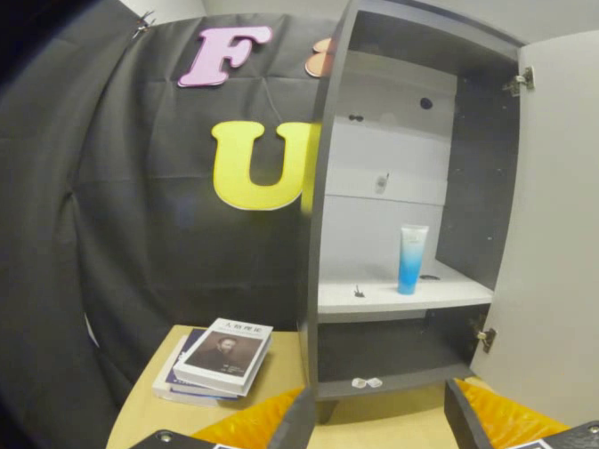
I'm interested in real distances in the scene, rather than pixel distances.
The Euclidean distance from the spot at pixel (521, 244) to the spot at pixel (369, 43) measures 62.1 cm.
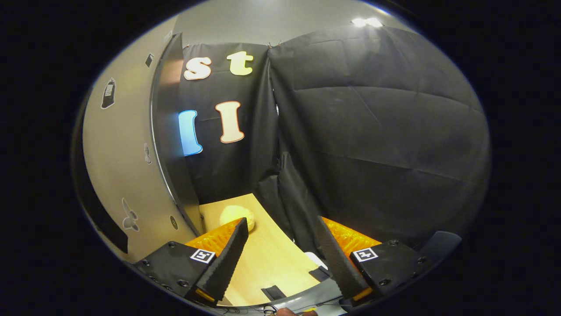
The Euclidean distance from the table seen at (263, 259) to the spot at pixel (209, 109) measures 86.6 cm.
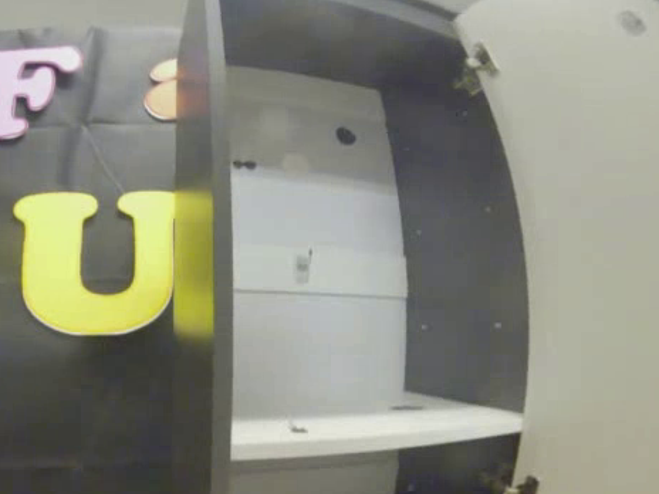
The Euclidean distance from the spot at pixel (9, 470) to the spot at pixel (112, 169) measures 72.6 cm.
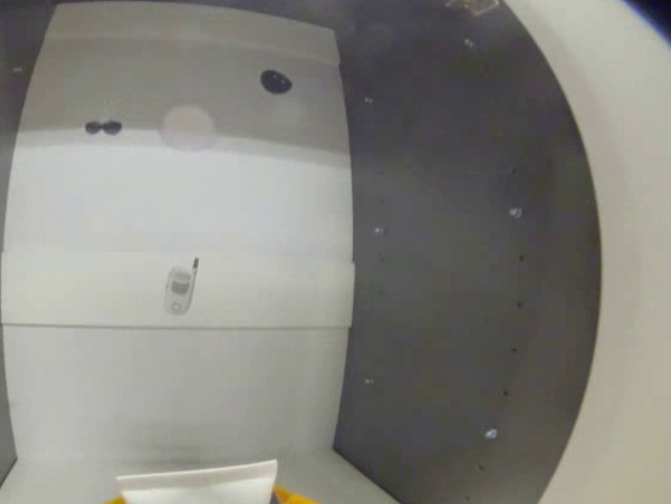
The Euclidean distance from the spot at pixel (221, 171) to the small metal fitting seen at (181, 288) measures 14.5 cm.
